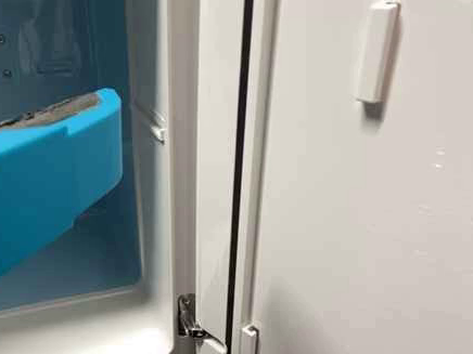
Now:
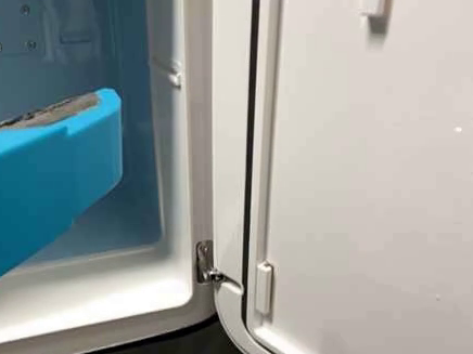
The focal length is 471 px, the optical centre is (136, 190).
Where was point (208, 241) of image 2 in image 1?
[191, 295]
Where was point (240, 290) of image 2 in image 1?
[223, 349]
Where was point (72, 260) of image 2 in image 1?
[48, 303]
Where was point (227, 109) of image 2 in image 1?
[213, 170]
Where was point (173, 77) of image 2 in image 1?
[155, 130]
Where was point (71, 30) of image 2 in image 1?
[49, 60]
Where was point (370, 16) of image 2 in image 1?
[365, 102]
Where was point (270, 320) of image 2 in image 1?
out of view
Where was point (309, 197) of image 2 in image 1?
[297, 268]
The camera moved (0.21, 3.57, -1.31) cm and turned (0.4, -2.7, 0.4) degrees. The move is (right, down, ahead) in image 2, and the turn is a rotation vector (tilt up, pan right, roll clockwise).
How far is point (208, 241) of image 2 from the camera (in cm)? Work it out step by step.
Same point in image 1: (191, 295)
Lens distortion: small
Without the rotation = (191, 295) rotated by (-0.4, 2.7, -0.4) degrees = (214, 299)
Shift in y = 299 - 241 = 58 px
Pixels from centre = 299 - 190 = 109 px
Depth = (focal length * move down - pixels from centre * move ahead) / shift = (471 * 3.57 - 109 * (-1.31)) / 58 = (1681.47 - (-142.79)) / 58 = 1824.26 / 58 = 31.5 cm
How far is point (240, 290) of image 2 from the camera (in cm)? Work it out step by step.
Same point in image 1: (223, 349)
Lens distortion: small
Without the rotation = (223, 349) rotated by (-0.4, 2.7, -0.4) degrees = (248, 354)
Shift in y = 354 - 290 = 64 px
Pixels from centre = 354 - 190 = 164 px
Depth = (focal length * move down - pixels from centre * move ahead) / shift = (471 * 3.57 - 164 * (-1.31)) / 64 = (1681.47 - (-214.84)) / 64 = 1896.31 / 64 = 29.6 cm
